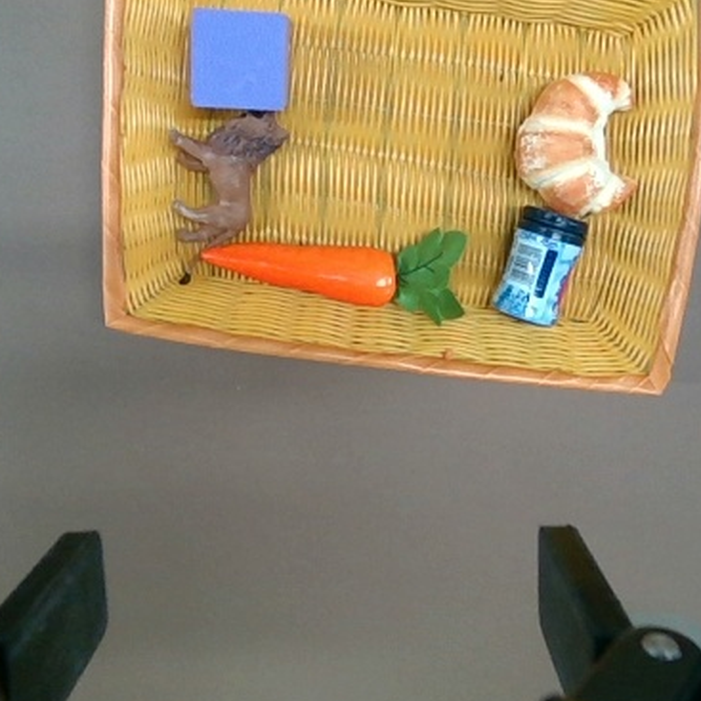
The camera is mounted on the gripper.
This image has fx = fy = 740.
> Project the fingertip-to-tray seen at (430, 29) vector onto the approach axis: how long is it? Give it in millimeters.
387 millimeters.
> State whether the can seen at (549, 239) appears left or right of the gripper.
For the can seen at (549, 239), it's right.
> Tell me how far the end effector's fingertips are from the croissant-like toy seen at (562, 138). Give it in millimeters.
My estimate: 388 millimeters.
> Determine the displacement, expressed in the gripper frame, that brings the fingertips to the cube seen at (239, 46). Give it in millimeters.
I'd say 70 millimeters to the left, 165 millimeters up and 323 millimeters forward.
> You're trying to reach the tray seen at (430, 29). Move left or right?
I'd say right.
> Question for the scene: gripper goes 600 millimeters ahead in its facing direction — is the can seen at (549, 239) still beyond it? (yes/no)
no
> To get the can seen at (549, 239) straight ahead of the gripper, up or down in its camera view?
Needs to go up.
